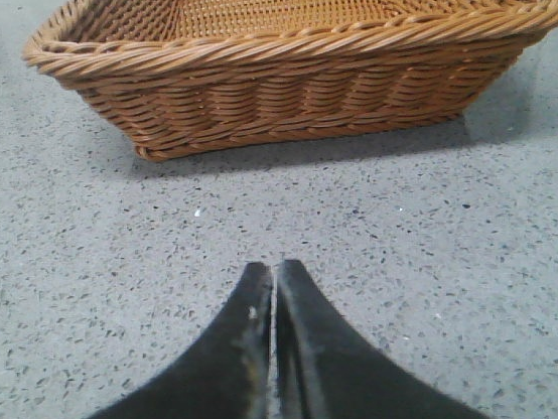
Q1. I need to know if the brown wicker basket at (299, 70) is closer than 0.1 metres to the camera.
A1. No

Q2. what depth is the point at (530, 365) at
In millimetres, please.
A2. The point at (530, 365) sits about 151 millimetres away.

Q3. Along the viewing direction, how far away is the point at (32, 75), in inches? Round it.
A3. The point at (32, 75) sits about 14 inches away.

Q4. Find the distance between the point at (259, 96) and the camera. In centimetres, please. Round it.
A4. Estimated at 22 centimetres.

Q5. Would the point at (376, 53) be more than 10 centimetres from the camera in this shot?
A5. Yes

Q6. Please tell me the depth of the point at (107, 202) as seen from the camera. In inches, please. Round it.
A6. Estimated at 9 inches.

